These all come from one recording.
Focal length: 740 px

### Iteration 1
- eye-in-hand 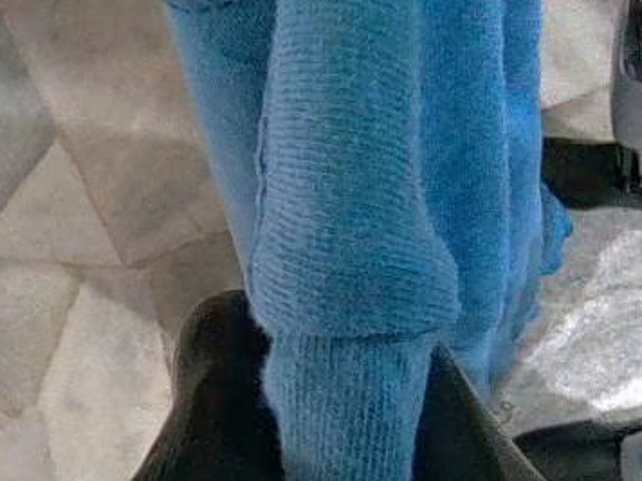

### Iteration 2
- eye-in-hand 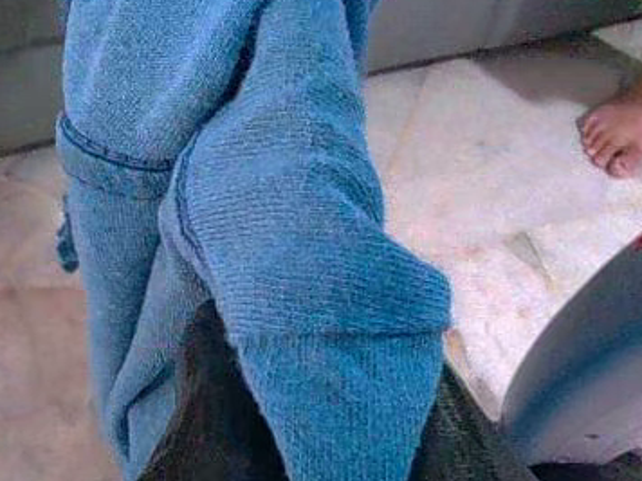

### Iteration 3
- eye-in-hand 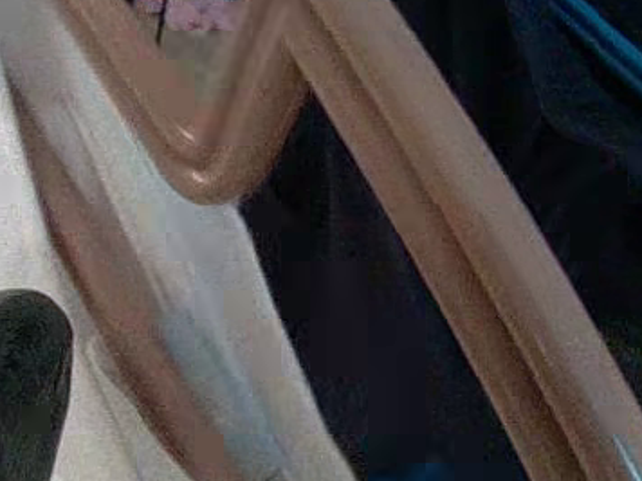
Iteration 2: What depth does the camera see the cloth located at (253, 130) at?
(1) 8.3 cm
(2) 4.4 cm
1

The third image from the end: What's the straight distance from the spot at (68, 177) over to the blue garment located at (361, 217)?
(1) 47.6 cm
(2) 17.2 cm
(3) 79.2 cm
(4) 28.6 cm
3

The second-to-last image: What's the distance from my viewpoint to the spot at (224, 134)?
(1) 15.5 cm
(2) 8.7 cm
2

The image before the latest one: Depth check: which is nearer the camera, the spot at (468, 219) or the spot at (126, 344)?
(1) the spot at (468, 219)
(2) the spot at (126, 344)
2

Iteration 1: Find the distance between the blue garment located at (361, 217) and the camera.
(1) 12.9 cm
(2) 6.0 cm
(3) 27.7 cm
2

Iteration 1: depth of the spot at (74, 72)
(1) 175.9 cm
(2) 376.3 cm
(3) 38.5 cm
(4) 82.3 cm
4

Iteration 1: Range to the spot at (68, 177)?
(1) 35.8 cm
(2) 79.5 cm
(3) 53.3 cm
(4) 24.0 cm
2

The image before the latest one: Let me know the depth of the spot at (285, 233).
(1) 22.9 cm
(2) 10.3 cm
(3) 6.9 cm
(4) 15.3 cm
3

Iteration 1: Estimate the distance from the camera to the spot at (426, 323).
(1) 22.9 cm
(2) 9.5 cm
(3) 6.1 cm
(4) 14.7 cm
3

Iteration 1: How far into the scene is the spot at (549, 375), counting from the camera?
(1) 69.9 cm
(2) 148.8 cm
1

